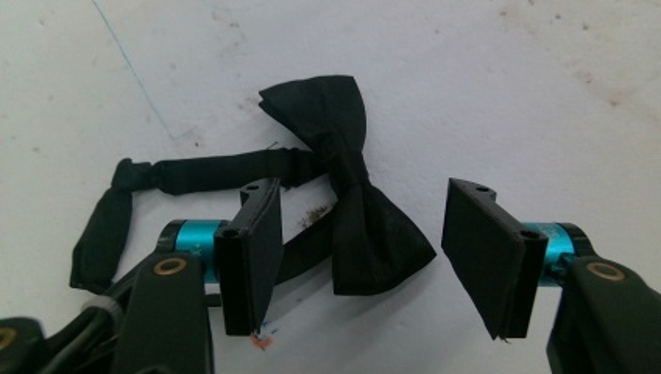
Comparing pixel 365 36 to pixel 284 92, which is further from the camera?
pixel 365 36

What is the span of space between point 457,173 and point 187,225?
0.117 m

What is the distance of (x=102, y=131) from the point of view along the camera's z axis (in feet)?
0.576

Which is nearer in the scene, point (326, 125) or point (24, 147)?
point (326, 125)

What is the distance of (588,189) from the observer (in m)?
0.146

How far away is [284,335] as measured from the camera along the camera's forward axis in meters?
0.135

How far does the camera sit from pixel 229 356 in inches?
5.26

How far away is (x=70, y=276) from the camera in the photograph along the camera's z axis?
0.472 ft

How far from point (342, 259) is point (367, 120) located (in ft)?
0.241

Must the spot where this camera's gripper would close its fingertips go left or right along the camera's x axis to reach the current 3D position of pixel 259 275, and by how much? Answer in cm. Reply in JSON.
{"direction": "left", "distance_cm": 2.6}

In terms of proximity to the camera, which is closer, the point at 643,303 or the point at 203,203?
the point at 643,303

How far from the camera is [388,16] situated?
187 millimetres

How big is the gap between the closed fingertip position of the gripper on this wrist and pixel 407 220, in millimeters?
30

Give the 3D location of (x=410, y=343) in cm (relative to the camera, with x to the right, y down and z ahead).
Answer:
(3.1, 6.1, 13.0)

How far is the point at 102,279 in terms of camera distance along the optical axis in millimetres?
143

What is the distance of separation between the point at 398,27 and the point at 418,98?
0.047 metres

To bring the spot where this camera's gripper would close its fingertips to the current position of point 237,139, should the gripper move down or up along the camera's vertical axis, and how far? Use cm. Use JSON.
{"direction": "up", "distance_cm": 3.1}

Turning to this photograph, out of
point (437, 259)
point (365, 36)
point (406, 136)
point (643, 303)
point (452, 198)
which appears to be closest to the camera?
point (643, 303)

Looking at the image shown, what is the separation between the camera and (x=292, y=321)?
13.6cm

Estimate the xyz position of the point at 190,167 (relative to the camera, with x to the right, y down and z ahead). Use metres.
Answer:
(-0.063, -0.009, 0.153)

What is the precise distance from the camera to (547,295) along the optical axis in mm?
133

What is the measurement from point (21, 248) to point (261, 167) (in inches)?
4.70

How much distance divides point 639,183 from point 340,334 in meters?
0.143

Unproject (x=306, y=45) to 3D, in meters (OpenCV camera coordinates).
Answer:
(-0.013, -0.077, 0.184)

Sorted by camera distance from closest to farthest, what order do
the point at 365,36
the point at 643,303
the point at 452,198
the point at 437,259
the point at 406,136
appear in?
1. the point at 643,303
2. the point at 452,198
3. the point at 437,259
4. the point at 406,136
5. the point at 365,36

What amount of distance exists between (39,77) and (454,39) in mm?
233

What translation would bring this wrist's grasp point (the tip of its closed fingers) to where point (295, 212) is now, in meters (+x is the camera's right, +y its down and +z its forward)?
(-0.025, 0.004, 0.039)
